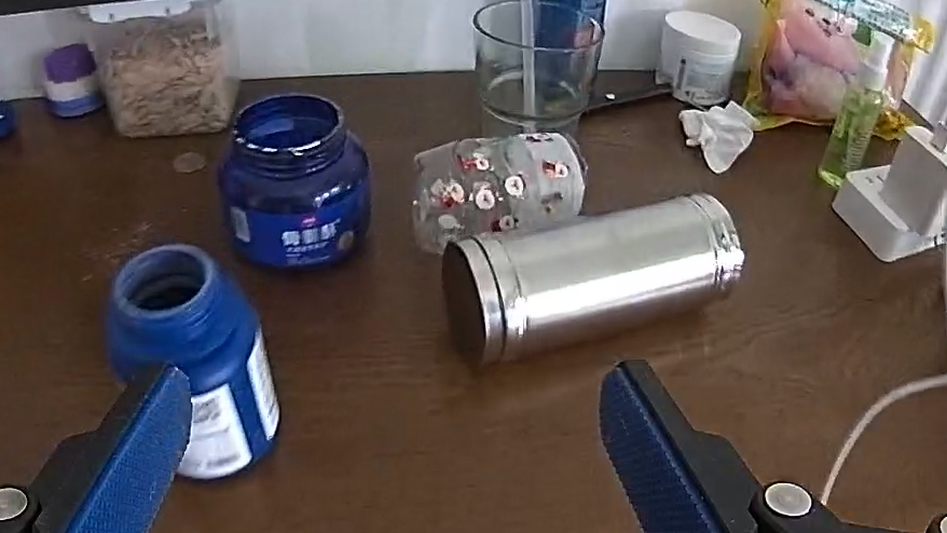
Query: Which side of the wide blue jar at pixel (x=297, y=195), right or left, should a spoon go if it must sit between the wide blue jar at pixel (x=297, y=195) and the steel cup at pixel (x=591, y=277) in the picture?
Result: right
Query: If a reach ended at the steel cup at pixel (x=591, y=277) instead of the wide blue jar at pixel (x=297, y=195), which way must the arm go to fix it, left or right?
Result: left
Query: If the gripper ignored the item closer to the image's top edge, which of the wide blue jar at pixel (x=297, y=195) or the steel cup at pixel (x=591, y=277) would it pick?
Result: the steel cup
